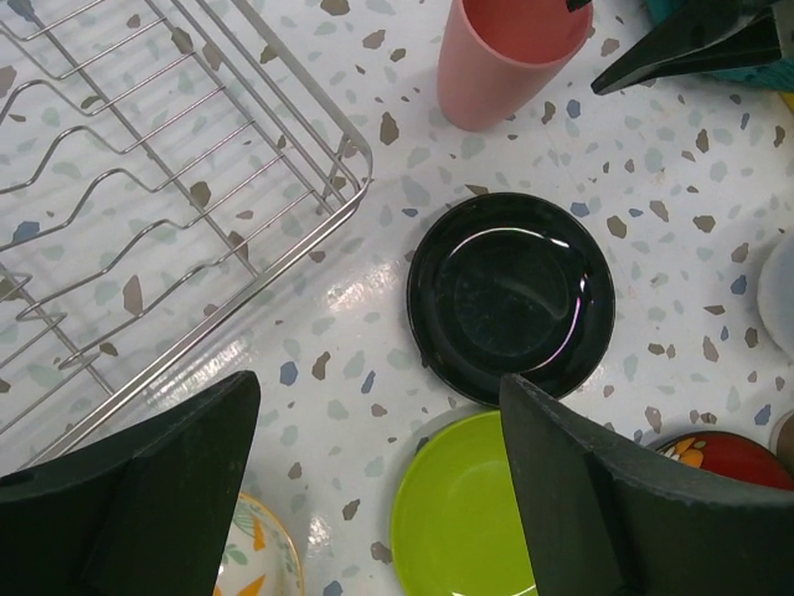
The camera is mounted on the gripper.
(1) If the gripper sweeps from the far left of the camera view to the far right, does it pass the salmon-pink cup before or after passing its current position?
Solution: after
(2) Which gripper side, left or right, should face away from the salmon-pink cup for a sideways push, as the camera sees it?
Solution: left
